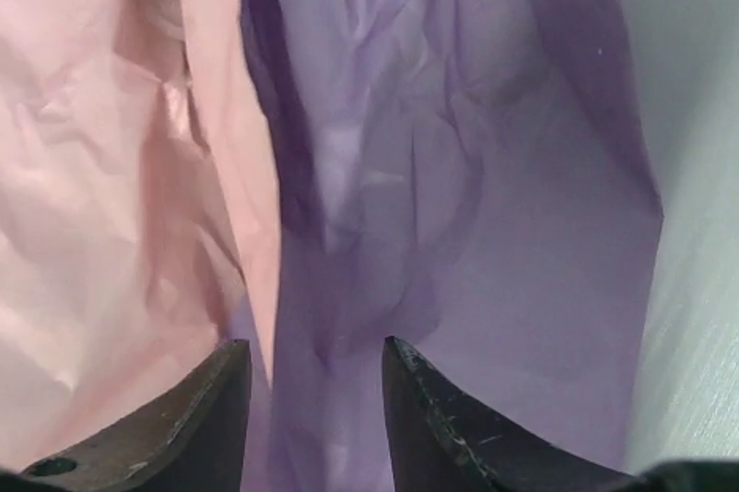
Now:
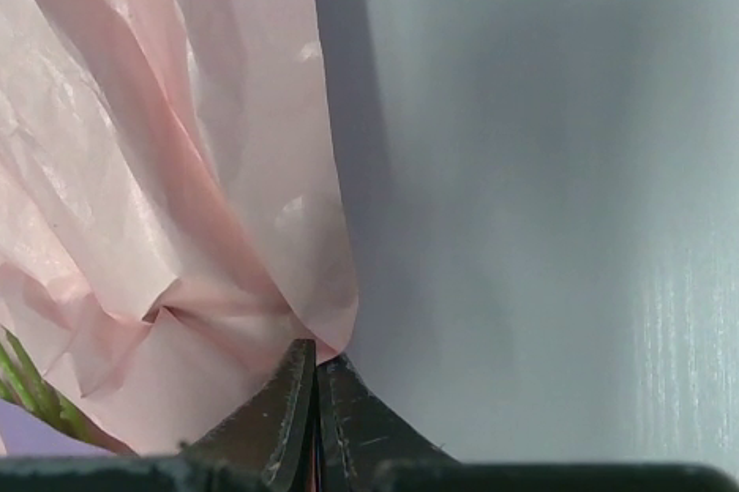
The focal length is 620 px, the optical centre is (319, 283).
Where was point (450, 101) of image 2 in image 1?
out of view
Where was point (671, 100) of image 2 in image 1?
out of view
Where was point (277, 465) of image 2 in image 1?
on the gripper
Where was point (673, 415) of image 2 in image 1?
out of view
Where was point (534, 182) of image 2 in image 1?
out of view
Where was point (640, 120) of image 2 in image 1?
out of view
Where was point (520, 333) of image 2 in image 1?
out of view
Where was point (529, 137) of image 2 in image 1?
out of view
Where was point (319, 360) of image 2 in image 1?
on the gripper
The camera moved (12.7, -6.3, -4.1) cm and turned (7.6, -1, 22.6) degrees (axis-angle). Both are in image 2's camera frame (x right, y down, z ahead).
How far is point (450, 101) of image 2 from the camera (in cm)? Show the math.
In image 1: out of view, so can't triangulate
Depth by eye ≈ 16.2 cm
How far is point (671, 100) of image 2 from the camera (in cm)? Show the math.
In image 1: out of view, so can't triangulate
Depth by eye ≈ 13.6 cm
